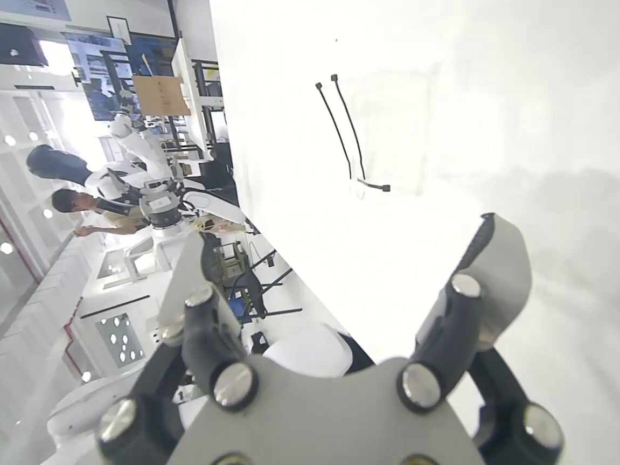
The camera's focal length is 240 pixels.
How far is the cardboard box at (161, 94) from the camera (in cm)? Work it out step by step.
True size ≈ 23.6 cm
Edges: (161, 76), (161, 115)
Size in the image = 115 − 76 = 39 px
Distance from the camera = focal length × true size / size in the image = 240 × 23.6 / 39 = 145.2 cm
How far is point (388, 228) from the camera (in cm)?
23.6
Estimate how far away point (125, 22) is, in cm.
402.0
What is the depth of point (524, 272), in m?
0.07
